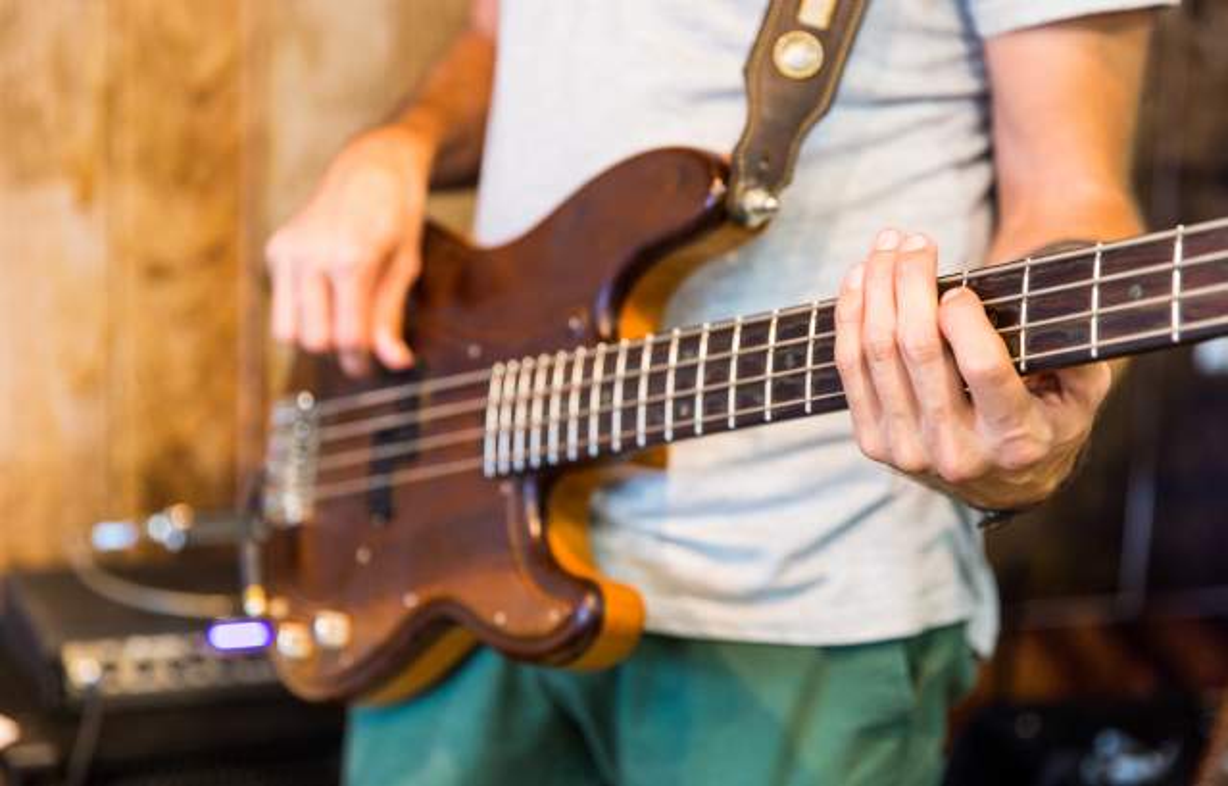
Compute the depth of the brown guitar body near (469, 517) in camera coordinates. Close to 1.41 m.
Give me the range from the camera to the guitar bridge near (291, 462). The depth is 1.61 m.
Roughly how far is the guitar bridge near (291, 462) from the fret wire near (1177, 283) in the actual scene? I'd say 0.68 m.
